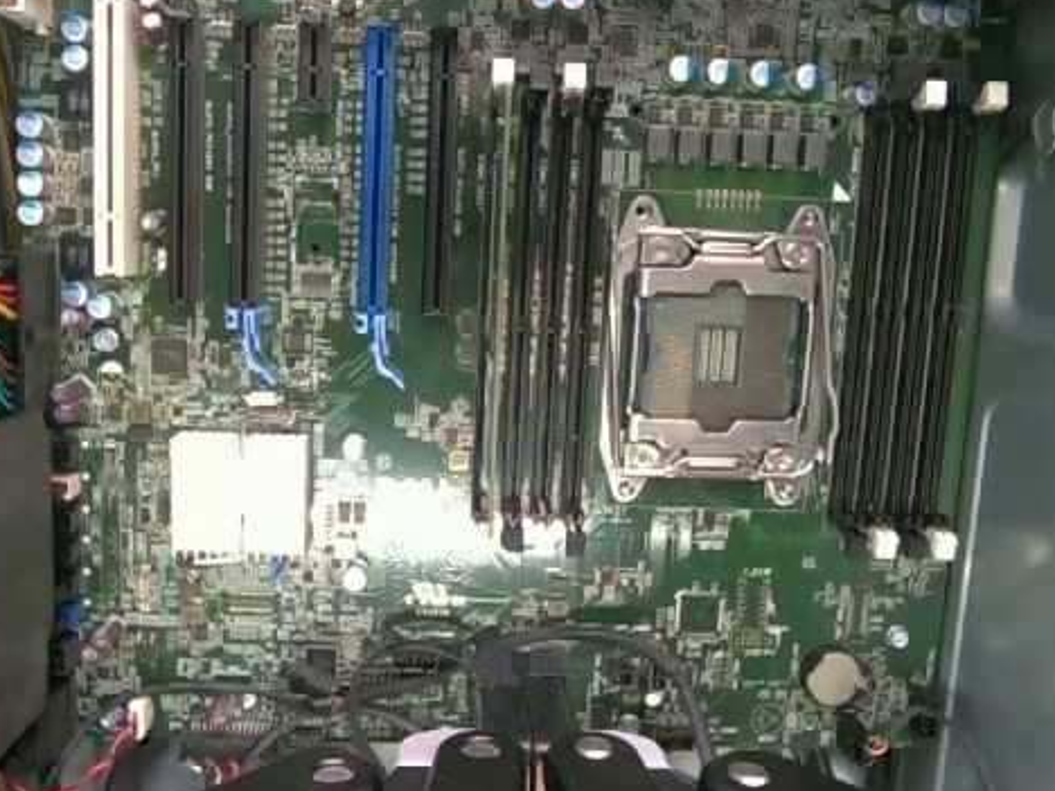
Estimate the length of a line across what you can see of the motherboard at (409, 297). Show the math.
Actual size ~ 30.6 cm
Edges: (65, 301), (980, 293)
Size in the image = sqrt((980 - 65)**2 + (301 - 293)**2) = 915 px
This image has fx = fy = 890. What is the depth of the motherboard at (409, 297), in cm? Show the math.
Distance from the camera = focal length * actual size / size in the image = 890 * 30.6 / 915 = 29.8 cm
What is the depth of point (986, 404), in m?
0.302
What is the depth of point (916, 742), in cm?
32.5
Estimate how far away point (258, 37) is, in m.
0.276
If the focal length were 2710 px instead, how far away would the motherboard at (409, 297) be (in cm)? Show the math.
Distance from the camera = focal length * actual size / size in the image = 2710 * 30.6 / 915 = 90.6 cm
